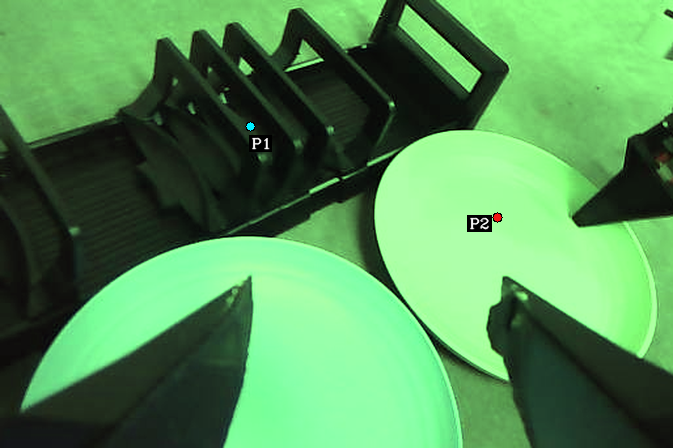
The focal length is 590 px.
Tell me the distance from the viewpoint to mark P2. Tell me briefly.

Roughly 44.4 centimeters.

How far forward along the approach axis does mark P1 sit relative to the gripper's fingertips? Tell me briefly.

Around 22.0 centimeters to go.

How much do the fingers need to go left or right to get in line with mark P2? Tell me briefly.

Just about 9.1 centimeters to the right.

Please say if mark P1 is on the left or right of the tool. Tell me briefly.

Easy: left.

